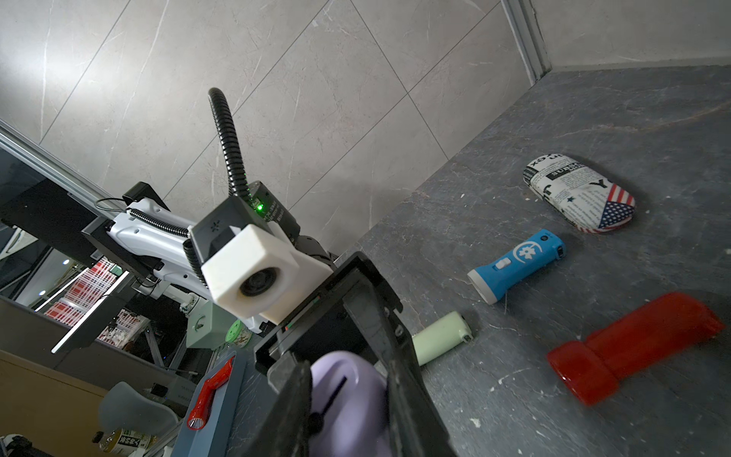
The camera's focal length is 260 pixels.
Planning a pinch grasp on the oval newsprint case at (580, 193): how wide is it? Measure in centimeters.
About 7.2 cm, judging by the image.

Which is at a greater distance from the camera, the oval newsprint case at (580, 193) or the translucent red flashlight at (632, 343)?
The oval newsprint case.

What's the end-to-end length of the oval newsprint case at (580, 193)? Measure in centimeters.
Roughly 15.1 cm.

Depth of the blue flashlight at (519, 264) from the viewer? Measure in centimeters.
33.1 cm, roughly.

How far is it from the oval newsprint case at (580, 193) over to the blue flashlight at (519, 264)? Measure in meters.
Roughly 0.113 m in a straight line.

